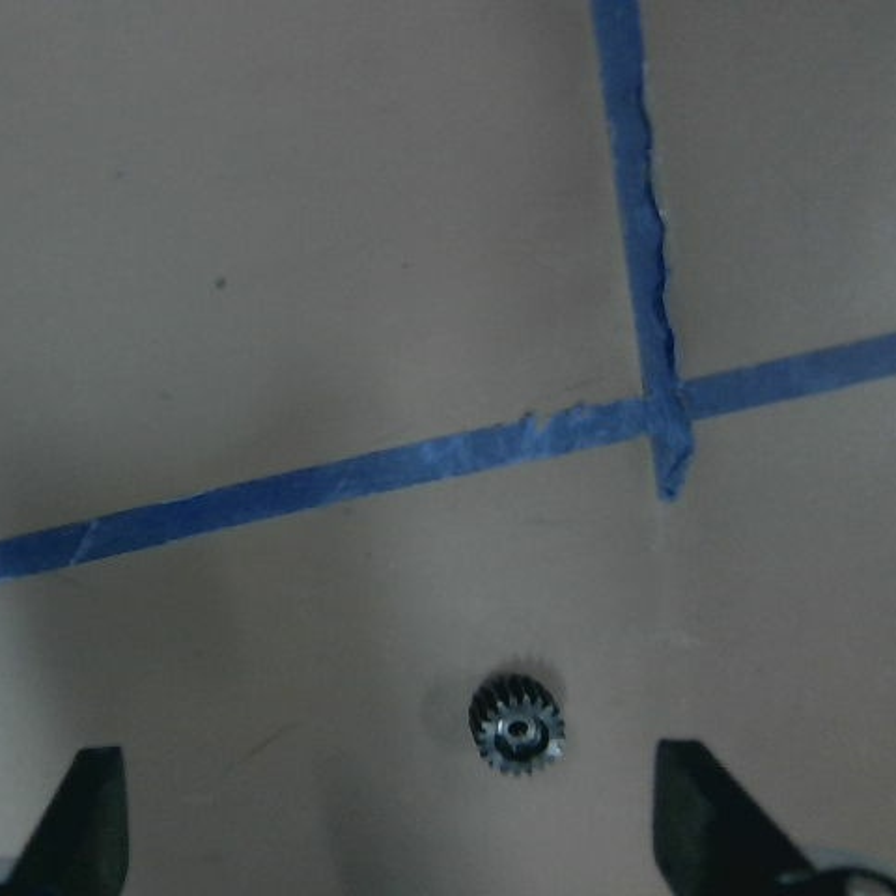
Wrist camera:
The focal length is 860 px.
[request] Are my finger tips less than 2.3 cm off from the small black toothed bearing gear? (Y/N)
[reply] N
